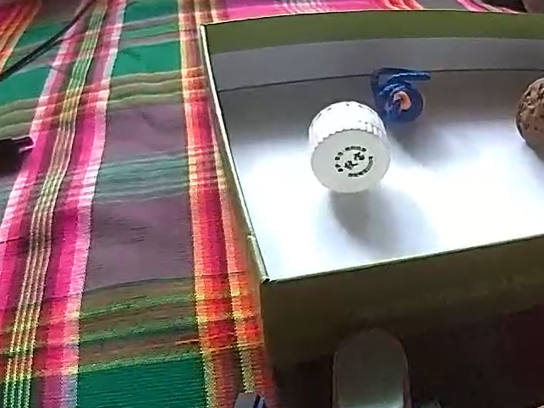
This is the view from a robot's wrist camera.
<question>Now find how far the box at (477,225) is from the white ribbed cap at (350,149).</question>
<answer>0.051 m.</answer>
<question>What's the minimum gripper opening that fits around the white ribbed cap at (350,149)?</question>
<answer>0.026 m.</answer>
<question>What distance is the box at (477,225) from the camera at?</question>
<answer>0.177 m.</answer>
